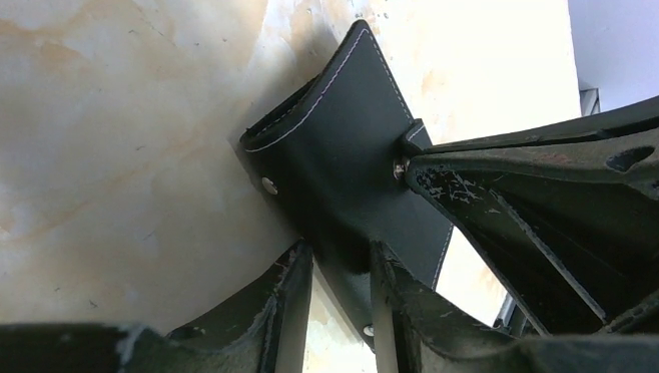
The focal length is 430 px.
Input: Report the depth value at the point at x=146, y=185. (in m) A rough figure will do.
Output: approximately 0.11 meters
Input: Please tell me the depth of the point at x=446, y=60 as seen from the camera. (in m) A rough figure will do.
Output: approximately 0.24 meters
Input: Find the real distance, not the image one, between the point at x=146, y=185 and the point at x=219, y=332. (in m) A rough figure will do.
Output: approximately 0.05 meters
Input: Guess how far the point at x=434, y=312 is from the lens. (in m) A rough figure will do.
Output: approximately 0.08 meters
Input: I'd like the distance from the camera to the point at x=219, y=332. (in m) A rough figure will do.
Output: approximately 0.07 meters
Input: Measure the straight-line distance from the point at x=446, y=60 to the point at x=105, y=101. (in m) A rough figure will do.
Output: approximately 0.18 meters
